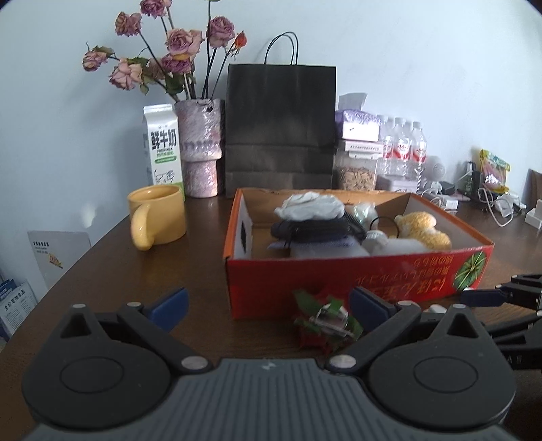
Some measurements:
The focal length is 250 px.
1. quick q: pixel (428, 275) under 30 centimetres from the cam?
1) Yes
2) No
1
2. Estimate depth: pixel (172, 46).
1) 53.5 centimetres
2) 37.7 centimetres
2
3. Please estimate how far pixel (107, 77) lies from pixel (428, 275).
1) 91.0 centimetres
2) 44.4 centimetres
1
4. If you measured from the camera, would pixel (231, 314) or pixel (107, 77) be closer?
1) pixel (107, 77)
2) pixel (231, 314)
2
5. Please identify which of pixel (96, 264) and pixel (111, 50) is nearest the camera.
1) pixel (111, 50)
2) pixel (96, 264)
2
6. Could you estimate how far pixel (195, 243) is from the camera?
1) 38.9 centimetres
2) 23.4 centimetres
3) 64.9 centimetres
1
